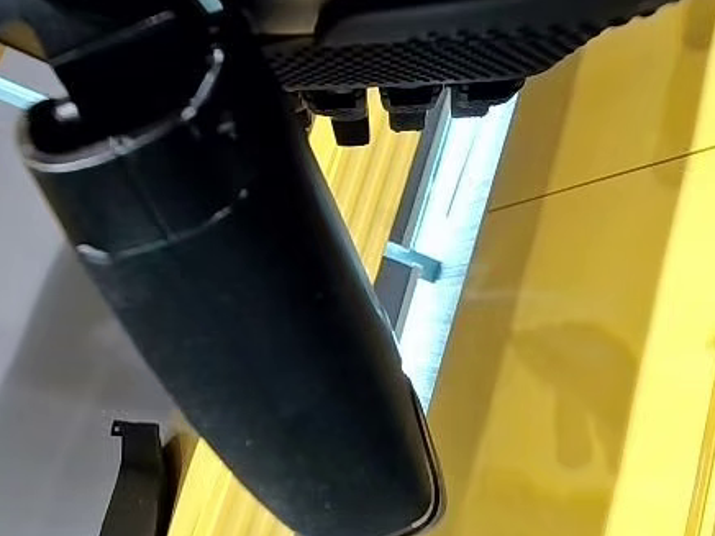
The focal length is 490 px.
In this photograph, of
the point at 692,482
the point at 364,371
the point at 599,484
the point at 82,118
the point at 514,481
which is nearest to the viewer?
the point at 82,118

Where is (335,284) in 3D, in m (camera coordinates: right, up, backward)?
(-0.003, -0.002, -0.065)

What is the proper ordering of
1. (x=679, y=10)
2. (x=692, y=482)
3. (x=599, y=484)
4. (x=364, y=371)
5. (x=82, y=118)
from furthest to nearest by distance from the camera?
(x=679, y=10), (x=599, y=484), (x=692, y=482), (x=364, y=371), (x=82, y=118)

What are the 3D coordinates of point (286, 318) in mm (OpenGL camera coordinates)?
(-9, -6, -61)

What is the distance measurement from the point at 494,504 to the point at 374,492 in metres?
0.536

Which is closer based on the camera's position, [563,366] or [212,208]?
[212,208]

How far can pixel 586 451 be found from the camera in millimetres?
462

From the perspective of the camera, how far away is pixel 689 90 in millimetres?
535

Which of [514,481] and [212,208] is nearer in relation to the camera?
[212,208]

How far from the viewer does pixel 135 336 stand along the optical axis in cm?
6.3

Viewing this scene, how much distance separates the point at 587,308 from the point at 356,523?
0.515 m

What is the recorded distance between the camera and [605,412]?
0.461m

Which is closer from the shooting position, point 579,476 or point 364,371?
point 364,371

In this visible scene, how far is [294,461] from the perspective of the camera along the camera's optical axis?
0.074 metres

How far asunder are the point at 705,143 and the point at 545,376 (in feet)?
0.933

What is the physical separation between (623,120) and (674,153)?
0.115m

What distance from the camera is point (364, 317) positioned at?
71 millimetres

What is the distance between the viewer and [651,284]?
1.554 ft

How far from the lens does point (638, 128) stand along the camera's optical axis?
22.93 inches

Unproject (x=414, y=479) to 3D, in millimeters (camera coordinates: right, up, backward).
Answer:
(10, -37, -87)

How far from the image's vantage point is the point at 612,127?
2.063 feet

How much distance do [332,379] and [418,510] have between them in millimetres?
40

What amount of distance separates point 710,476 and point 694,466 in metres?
0.014
